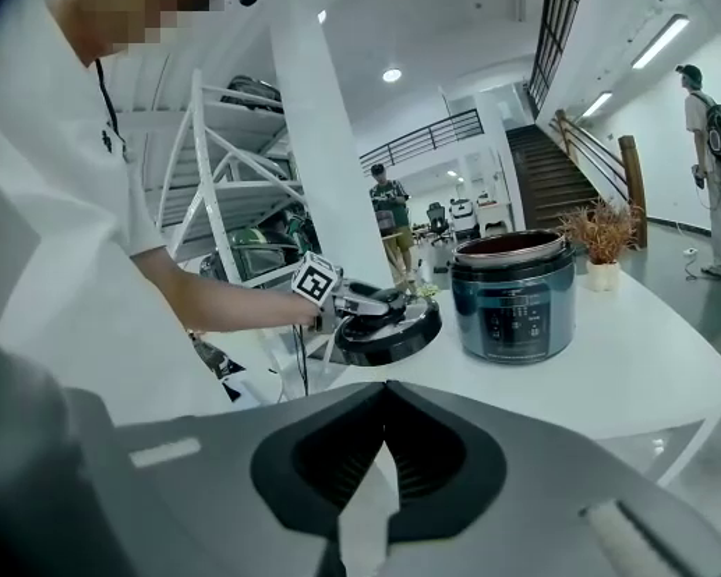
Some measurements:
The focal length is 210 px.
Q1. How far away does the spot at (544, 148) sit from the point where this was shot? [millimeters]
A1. 2965 millimeters

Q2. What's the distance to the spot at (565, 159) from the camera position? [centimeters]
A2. 244.0 centimeters

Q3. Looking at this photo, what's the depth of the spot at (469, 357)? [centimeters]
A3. 40.3 centimeters

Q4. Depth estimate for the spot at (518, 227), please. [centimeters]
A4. 205.3 centimeters

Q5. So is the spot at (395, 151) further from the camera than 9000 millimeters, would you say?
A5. no

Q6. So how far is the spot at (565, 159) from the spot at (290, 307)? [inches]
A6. 197.9 inches

